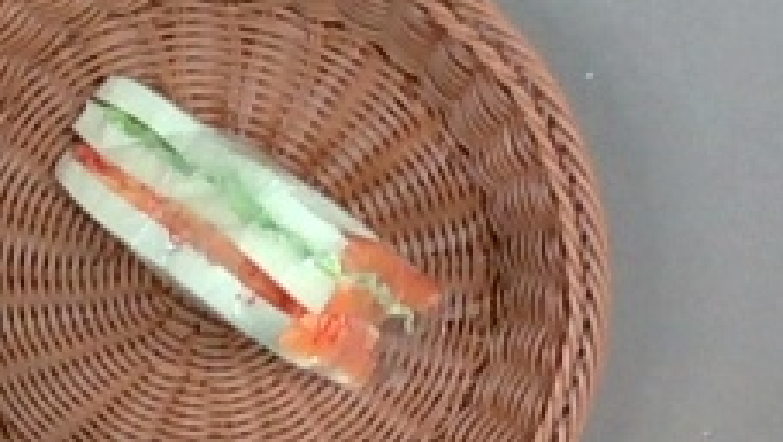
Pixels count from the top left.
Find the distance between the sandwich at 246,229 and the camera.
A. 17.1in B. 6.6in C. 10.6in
A
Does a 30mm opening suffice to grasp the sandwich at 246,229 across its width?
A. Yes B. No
B
